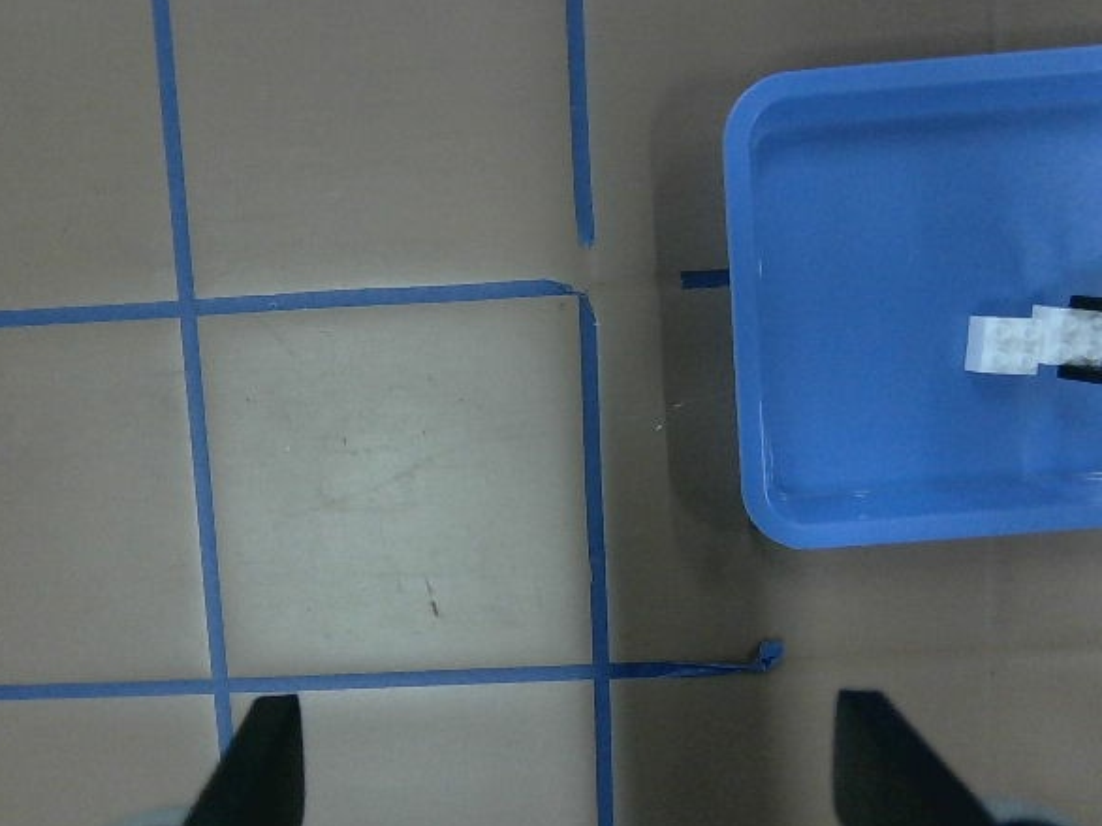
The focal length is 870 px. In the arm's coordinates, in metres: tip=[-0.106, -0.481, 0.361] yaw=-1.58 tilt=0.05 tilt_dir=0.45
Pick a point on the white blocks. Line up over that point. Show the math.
White blocks: at (1029, 341)
Where the gripper would land: (544, 441)
Gap right in the image ≈ 0.276 m
Gap up in the image ≈ 0.055 m
Image right, in the arm's axes = (cos(yaw), sin(yaw)) = (cos(-1.58), sin(-1.58)) = (-0.009, -1.000)
Image up, in the arm's axes = (-sin(yaw), cos(yaw)) = (1.000, -0.009)
Move = gap right * image right + gap up * image up = 0.276 * (-0.009, -1.000) + 0.055 * (1.000, -0.009) = (0.053, -0.276) m
New position = tip + move = (-0.106, -0.481) + (0.053, -0.276) = (-0.053, -0.757) m
Length of the move = sqrt(0.053^2 + (-0.276)^2) = 0.281 m
Lined up before moving (within 0.02 m)? 0.281 >= 0.02, so no
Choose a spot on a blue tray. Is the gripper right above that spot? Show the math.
Blue tray: at (879, 311)
Where the gripper would land: (544, 441)
Gap right in the image ≈ 0.198 m
Gap up in the image ≈ 0.074 m
Image right, in the arm's axes = (cos(yaw), sin(yaw)) = (cos(-1.58), sin(-1.58)) = (-0.009, -1.000)
Image up, in the arm's axes = (-sin(yaw), cos(yaw)) = (1.000, -0.009)
Move = gap right * image right + gap up * image up = 0.198 * (-0.009, -1.000) + 0.074 * (1.000, -0.009) = (0.072, -0.199) m
New position = tip + move = (-0.106, -0.481) + (0.072, -0.199) = (-0.034, -0.680) m
Length of the move = sqrt(0.072^2 + (-0.199)^2) = 0.212 m
Lined up (within 0.02 m)? 0.212 >= 0.02, so no
